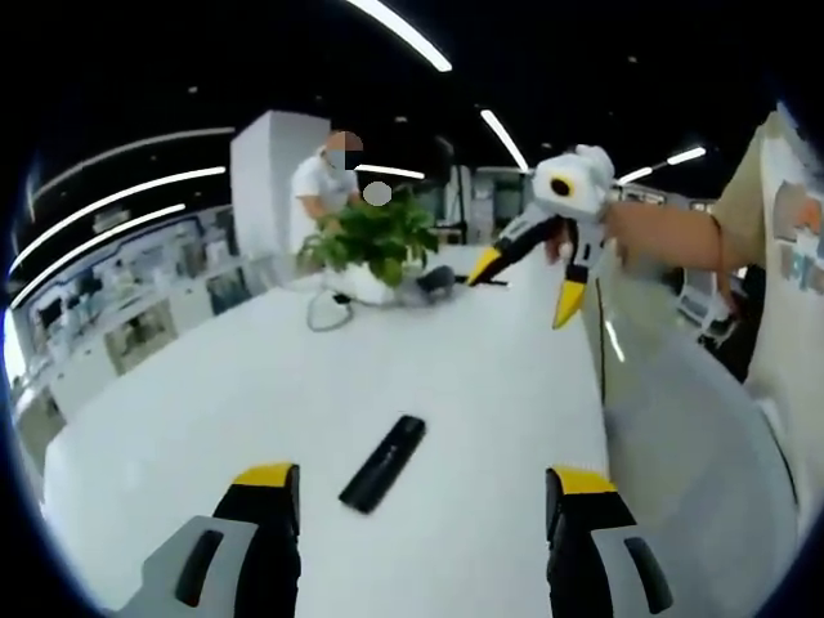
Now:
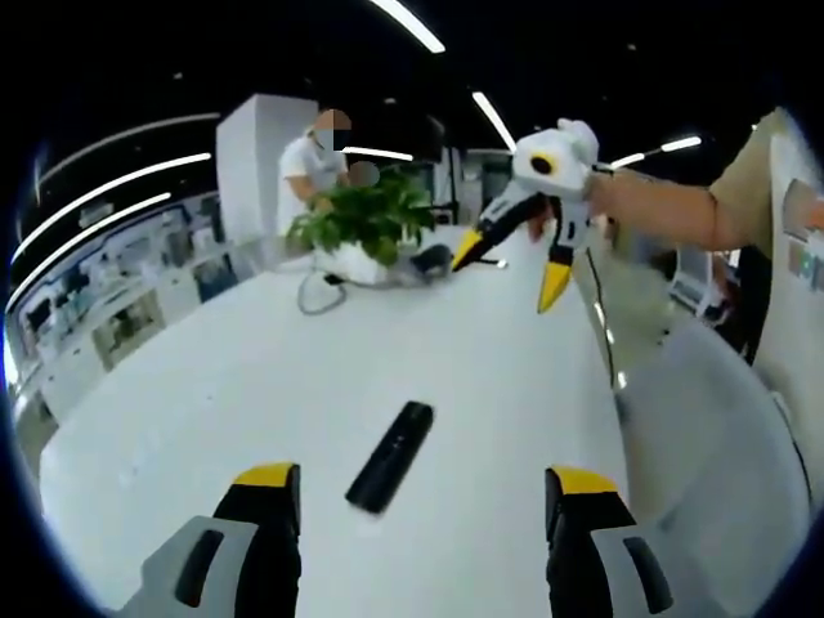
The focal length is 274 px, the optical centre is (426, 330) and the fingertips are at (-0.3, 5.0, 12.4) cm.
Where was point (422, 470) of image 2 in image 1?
[415, 475]
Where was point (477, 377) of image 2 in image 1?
[472, 394]
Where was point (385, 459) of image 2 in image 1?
[378, 465]
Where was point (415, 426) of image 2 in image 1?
[408, 438]
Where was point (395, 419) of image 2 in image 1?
[390, 431]
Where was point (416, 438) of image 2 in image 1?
[408, 448]
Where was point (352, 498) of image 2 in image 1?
[344, 499]
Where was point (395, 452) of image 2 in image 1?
[388, 459]
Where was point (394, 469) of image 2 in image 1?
[386, 474]
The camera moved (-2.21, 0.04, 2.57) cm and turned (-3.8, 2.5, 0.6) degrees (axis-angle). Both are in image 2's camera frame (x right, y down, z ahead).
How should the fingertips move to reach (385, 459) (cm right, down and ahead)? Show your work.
Match in image 1: (378, 465)
Lens distortion: too large to triangulate
Estimated depth: about 26.0 cm
Right of the camera: about -4.2 cm
Down from the camera: about 13.4 cm
From the fingertips = (right, down, depth) - fingertips = (-4.2, 13.4, 26.0) - (-0.3, 5.0, 12.4) = (-3.9, 8.4, 13.6) cm
Between the fingers? no
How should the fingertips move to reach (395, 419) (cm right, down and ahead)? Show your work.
Match in image 1: (390, 431)
Lens distortion: too large to triangulate
Estimated depth: about 31.4 cm
Right of the camera: about -3.6 cm
Down from the camera: about 10.5 cm
From the fingertips = (right, down, depth) - fingertips = (-3.6, 10.5, 31.4) - (-0.3, 5.0, 12.4) = (-3.3, 5.5, 19.0) cm
Between the fingers? no
